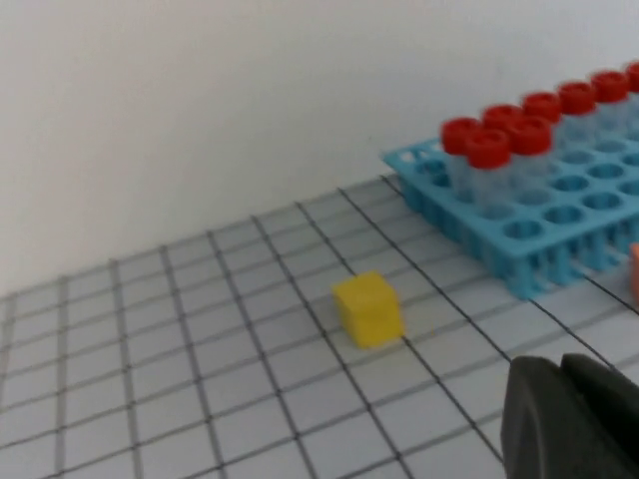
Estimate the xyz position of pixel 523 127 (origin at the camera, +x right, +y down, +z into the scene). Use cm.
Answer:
(14.2, -8.3, 43.1)

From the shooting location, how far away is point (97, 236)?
1.888ft

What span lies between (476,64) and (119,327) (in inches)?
16.85

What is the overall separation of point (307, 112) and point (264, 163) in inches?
2.54

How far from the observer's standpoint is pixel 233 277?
533 mm

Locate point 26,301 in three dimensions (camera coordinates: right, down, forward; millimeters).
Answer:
(-265, 51, 551)

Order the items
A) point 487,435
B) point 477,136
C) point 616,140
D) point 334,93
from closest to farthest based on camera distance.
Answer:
point 487,435, point 477,136, point 616,140, point 334,93

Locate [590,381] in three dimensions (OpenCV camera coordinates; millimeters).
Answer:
(44, 22, 100)

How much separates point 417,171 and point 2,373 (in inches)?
14.55

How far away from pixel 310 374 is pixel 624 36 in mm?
530

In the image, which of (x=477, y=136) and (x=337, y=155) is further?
(x=337, y=155)

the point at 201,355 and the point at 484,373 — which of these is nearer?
the point at 484,373

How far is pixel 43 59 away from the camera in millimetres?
496

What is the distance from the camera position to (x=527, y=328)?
0.413m

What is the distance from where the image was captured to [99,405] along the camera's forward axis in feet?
1.371

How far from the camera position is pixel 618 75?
18.24 inches

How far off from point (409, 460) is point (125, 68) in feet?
1.278

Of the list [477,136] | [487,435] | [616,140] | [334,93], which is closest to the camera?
[487,435]

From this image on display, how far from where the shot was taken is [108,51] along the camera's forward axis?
20.03 inches

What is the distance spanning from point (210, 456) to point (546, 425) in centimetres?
31.1

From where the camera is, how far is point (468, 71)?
62.3 cm

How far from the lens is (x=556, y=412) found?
0.089m

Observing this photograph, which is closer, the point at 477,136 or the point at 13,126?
the point at 477,136
